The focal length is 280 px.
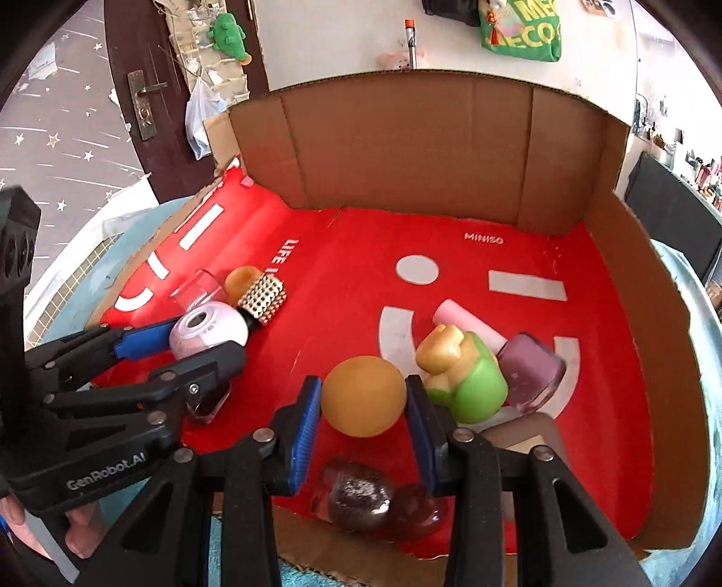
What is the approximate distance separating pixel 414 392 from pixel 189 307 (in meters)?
0.183

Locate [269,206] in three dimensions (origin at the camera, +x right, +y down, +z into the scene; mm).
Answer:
(-98, -114, 266)

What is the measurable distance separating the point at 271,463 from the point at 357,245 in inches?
7.49

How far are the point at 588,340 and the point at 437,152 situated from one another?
0.611 ft

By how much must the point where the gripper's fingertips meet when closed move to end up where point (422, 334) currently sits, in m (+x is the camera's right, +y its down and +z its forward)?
(0.036, -0.024, 0.036)

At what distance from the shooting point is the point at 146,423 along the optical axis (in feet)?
0.209

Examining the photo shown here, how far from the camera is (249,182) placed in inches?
10.30

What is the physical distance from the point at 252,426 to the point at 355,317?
0.094m

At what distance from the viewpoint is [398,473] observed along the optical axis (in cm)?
11.7

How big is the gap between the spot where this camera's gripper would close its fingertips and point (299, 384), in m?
0.044

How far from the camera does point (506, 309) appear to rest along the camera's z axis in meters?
0.173

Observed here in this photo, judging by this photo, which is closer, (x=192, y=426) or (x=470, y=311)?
(x=192, y=426)

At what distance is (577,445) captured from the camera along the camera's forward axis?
0.104 m

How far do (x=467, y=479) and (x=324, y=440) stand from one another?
0.294 ft

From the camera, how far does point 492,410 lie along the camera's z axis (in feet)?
0.339

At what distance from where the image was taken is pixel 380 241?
229mm

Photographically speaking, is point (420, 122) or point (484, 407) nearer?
point (484, 407)

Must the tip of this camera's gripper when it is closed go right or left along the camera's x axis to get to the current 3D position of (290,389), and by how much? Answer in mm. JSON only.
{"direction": "left", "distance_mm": 42}

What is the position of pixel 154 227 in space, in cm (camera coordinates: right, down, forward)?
(-35.9, -14.8, 36.2)

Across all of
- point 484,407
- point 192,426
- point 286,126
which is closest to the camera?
point 484,407

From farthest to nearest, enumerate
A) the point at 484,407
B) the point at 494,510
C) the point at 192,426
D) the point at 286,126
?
the point at 286,126, the point at 192,426, the point at 484,407, the point at 494,510

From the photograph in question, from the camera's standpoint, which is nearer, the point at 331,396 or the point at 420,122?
the point at 331,396

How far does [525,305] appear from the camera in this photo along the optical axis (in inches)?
6.82

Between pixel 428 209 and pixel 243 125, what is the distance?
208mm

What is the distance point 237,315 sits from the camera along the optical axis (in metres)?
0.144

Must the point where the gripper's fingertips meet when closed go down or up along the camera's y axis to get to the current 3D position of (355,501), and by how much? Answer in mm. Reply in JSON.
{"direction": "down", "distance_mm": 37}

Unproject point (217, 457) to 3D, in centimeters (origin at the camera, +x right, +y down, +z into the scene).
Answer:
(-4.5, 4.5, 7.0)
